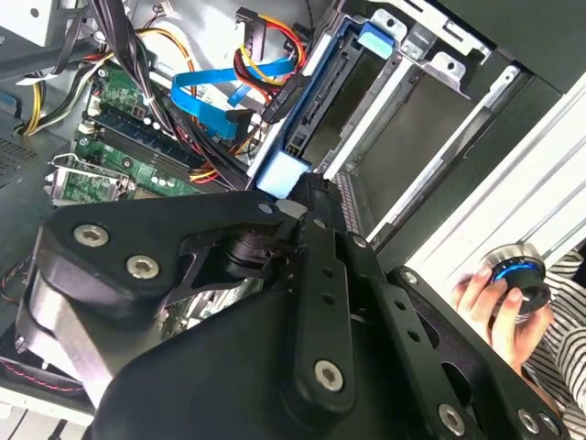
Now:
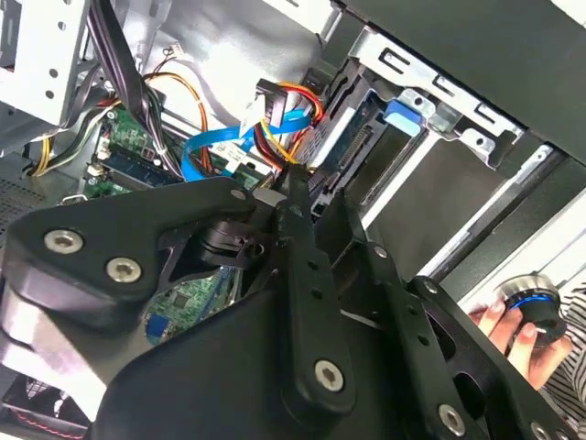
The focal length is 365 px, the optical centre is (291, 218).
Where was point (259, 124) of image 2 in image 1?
[239, 50]
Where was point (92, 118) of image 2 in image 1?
[83, 75]
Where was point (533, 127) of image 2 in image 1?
[501, 45]
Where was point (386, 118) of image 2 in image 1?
[360, 39]
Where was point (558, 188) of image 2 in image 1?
[525, 108]
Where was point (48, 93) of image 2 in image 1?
[32, 10]
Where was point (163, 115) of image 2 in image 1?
[153, 73]
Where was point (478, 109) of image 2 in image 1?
[446, 26]
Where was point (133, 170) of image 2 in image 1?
[123, 128]
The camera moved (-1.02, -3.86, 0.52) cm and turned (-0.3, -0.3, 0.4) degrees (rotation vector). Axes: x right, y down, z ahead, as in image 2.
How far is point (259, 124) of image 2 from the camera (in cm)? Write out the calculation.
In image 1: (239, 50)
Lens distortion: small
Corrected for the turn = (239, 50) rotated by (0.3, 0.3, -0.4) degrees = (240, 48)
Shift in y = 48 - 124 = -76 px
Pixels from centre = 48 - 218 = -170 px
Depth = (focal length * move down - pixels from centre * move ahead) / shift = (365 * (-3.86) - (-170) * 0.52) / (-76) = (-1408.9 - (-88.4)) / (-76) = -1320.5 / (-76) = 17.4 cm
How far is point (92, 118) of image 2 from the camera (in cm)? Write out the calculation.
In image 1: (83, 75)
Lens distortion: small
Corrected for the turn = (83, 75) rotated by (0.3, 0.3, -0.4) degrees = (84, 75)
Shift in y = 75 - 118 = -43 px
Pixels from centre = 75 - 218 = -143 px
Depth = (focal length * move down - pixels from centre * move ahead) / shift = (365 * (-3.86) - (-143) * 0.52) / (-43) = (-1408.9 - (-74.36)) / (-43) = -1334.54 / (-43) = 31.0 cm
